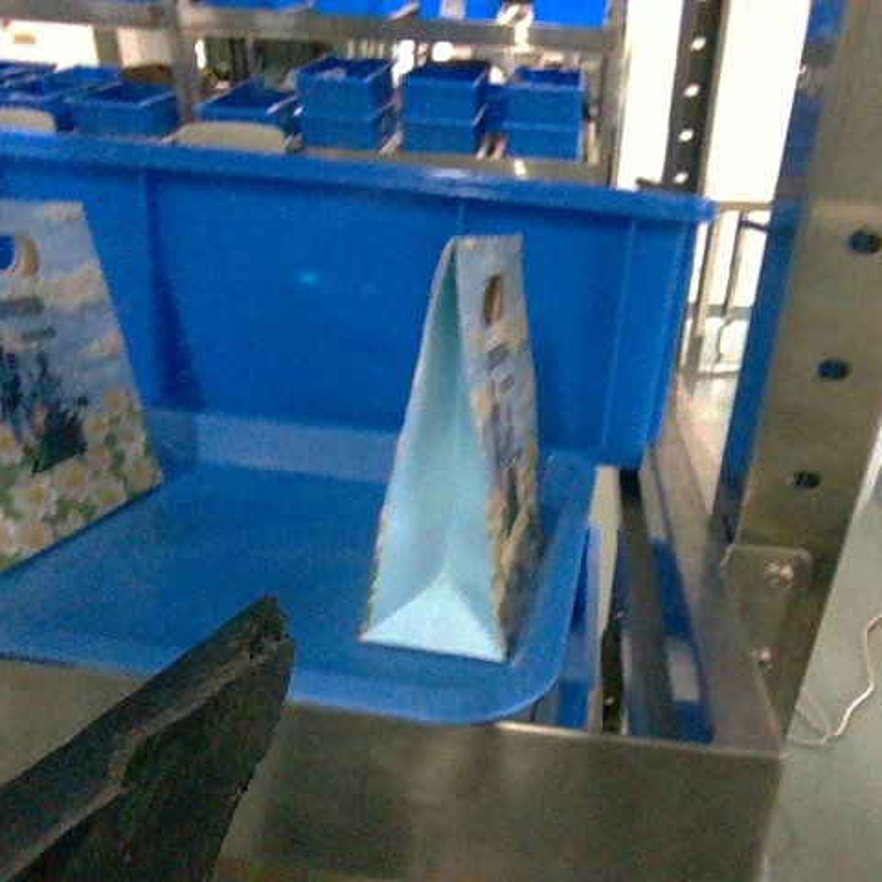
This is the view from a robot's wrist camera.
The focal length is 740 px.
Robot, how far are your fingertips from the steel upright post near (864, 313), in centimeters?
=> 22.7
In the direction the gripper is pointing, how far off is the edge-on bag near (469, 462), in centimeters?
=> 15.7
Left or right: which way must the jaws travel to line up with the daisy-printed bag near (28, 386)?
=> left
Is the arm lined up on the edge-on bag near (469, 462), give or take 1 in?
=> no
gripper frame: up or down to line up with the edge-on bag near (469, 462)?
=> down
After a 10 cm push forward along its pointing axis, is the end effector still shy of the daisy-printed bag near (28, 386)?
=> yes
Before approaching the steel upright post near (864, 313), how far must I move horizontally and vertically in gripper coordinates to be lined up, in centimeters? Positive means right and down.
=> 11.4, 2.3
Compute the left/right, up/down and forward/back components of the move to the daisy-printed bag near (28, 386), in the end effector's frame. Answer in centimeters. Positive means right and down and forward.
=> -24.4, 7.0, 22.5
